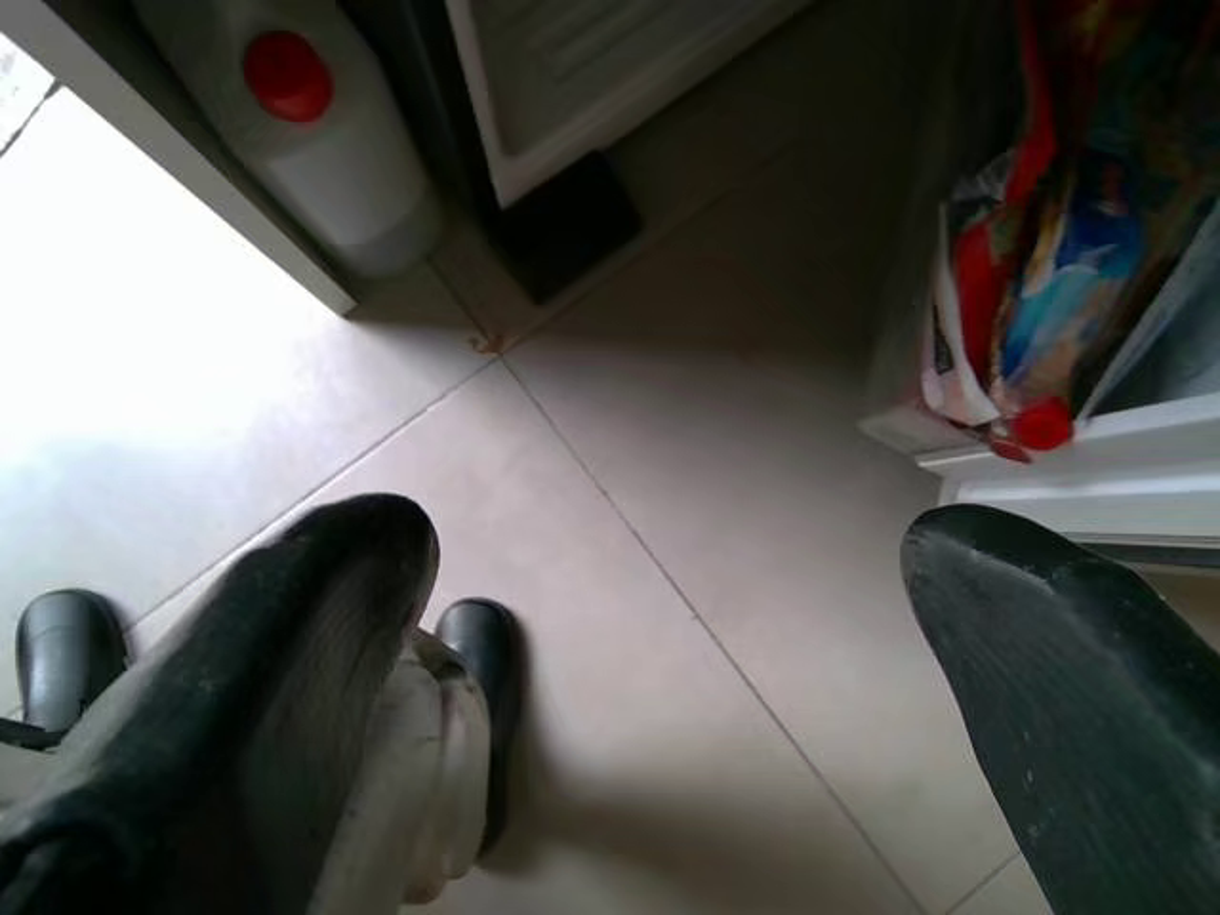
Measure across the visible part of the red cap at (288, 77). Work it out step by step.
True span ≈ 4.2 cm
Edge pixels: (257, 98), (319, 57)
Span in pixels = √((319 − 257)² + (98 − 57)²) = 74 px
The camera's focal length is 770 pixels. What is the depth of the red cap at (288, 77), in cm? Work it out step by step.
Distance from the camera = focal length × true span / span in pixels = 770 × 4.2 / 74 = 43.7 cm
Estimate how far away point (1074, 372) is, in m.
0.380
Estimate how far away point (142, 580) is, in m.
0.641
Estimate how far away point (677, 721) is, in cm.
63.8
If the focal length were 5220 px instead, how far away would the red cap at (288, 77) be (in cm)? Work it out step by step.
Distance from the camera = focal length × true span / span in pixels = 5220 × 4.2 / 74 = 296.3 cm
